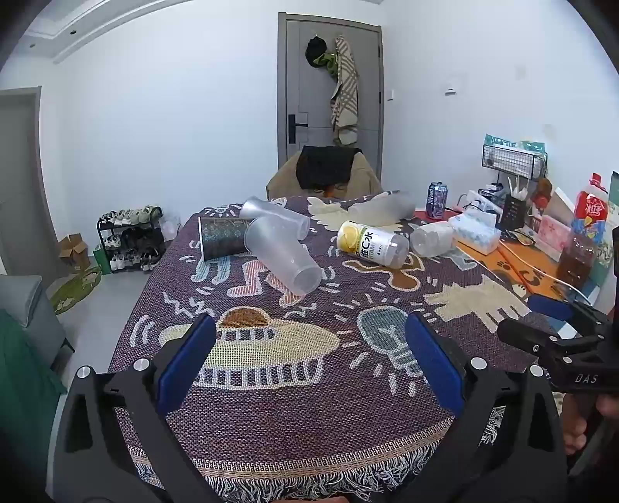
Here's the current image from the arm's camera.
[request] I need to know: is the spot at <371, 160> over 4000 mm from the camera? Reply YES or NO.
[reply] NO
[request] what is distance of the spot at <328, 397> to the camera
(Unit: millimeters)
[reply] Roughly 206 mm.
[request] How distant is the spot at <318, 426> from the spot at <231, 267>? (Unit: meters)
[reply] Approximately 0.323 m.
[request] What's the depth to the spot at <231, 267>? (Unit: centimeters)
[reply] Depth: 42.8 cm.
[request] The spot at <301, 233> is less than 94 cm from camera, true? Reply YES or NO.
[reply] YES
